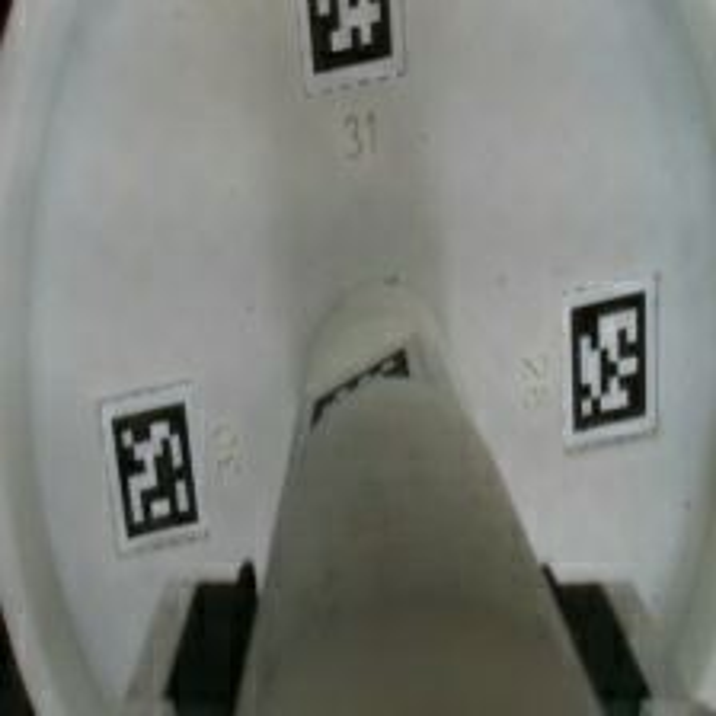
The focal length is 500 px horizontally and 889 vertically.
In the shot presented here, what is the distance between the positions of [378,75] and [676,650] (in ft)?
0.419

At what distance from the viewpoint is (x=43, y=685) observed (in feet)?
0.444

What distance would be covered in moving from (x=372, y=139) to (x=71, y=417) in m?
0.092

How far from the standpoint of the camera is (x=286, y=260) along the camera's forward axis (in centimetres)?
13.4

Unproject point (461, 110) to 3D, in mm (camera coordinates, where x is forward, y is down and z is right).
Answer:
(129, -35, 25)

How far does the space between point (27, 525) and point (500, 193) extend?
134mm

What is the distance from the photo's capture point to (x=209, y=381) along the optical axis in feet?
0.454

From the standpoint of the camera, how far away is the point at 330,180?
5.16 inches

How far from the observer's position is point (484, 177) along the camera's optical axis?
0.131 meters

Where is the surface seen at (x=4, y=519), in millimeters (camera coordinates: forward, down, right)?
(130, 24, -92)

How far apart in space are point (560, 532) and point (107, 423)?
12.9 centimetres

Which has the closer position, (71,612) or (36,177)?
(36,177)

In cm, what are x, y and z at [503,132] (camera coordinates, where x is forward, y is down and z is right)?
(13.0, -3.2, 3.6)

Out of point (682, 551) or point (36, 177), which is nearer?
point (36, 177)

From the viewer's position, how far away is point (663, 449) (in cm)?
14.2

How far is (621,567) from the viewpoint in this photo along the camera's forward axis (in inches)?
5.79

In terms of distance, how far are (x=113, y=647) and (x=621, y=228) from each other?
0.156 m

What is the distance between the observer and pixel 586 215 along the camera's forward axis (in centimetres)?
13.3

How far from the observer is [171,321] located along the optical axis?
13.6 cm

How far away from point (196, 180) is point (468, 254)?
72 mm
